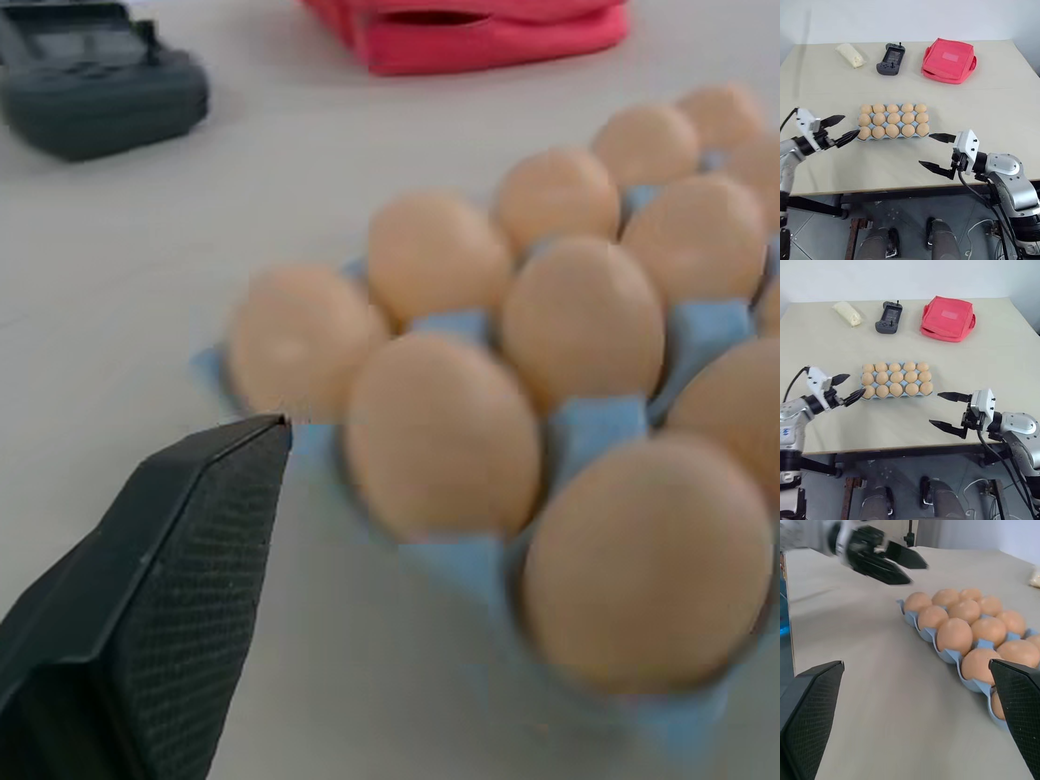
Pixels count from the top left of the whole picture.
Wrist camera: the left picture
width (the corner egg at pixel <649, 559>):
4 cm.
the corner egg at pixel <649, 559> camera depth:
11 cm.
